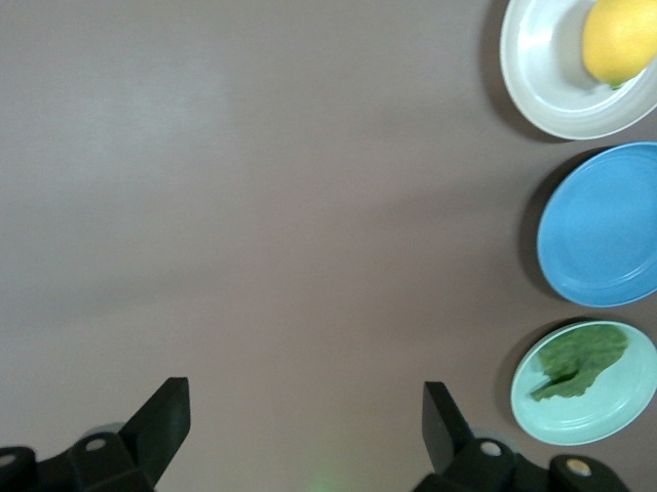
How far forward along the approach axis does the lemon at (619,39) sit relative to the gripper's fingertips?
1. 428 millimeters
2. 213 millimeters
2. 213 millimeters
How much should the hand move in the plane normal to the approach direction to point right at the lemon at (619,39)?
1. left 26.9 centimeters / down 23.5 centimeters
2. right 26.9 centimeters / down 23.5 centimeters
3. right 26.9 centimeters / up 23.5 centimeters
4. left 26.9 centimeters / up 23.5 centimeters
3. right 26.9 centimeters / up 23.5 centimeters
